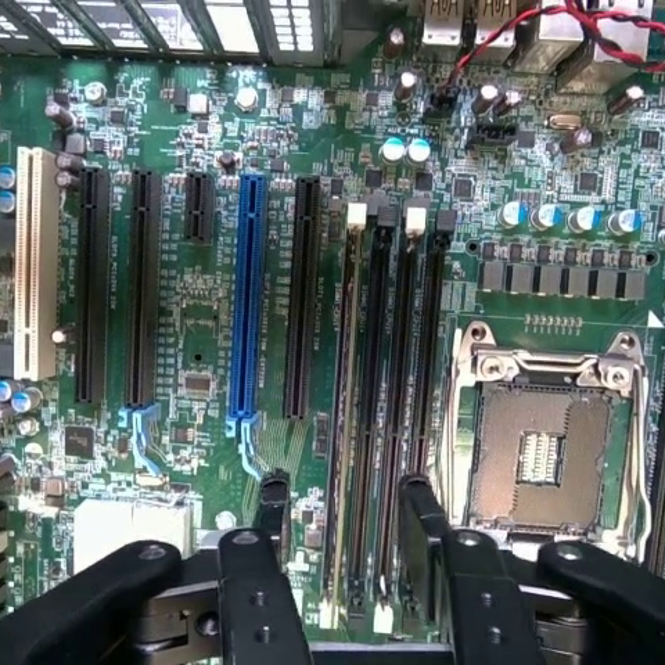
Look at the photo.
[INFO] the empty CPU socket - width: 5 centimetres
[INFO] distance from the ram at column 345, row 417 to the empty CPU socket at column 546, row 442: 8 centimetres
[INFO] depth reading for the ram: 21 centimetres
